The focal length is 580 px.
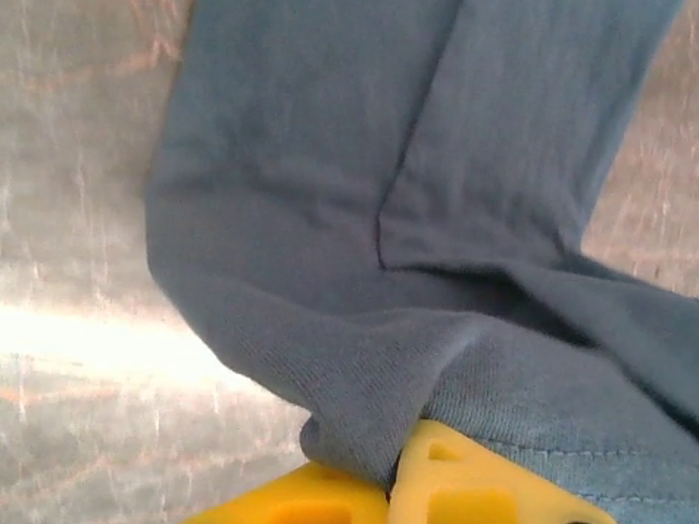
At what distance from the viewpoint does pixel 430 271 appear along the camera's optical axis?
25.8cm

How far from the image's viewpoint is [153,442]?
0.24m

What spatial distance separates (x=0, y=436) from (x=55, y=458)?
0.069 ft

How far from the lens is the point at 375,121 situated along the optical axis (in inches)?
9.11

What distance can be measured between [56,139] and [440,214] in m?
0.15

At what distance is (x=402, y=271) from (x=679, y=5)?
0.20m

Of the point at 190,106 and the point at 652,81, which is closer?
the point at 190,106

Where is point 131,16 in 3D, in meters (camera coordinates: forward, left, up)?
(0.184, 0.069, 0.078)

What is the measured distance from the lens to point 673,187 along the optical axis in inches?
12.63

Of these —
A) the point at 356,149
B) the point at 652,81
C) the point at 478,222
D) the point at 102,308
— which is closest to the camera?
the point at 102,308

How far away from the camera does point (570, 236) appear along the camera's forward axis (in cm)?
29.1

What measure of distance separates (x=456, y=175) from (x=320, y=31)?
0.280 feet

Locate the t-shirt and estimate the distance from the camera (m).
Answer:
(361, 186), 0.238 m

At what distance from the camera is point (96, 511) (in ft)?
0.78

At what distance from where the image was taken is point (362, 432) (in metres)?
0.08

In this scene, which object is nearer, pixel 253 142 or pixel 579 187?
pixel 253 142

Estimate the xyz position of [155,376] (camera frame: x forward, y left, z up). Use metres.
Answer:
(0.229, 0.075, -0.044)

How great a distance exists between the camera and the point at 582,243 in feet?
0.99
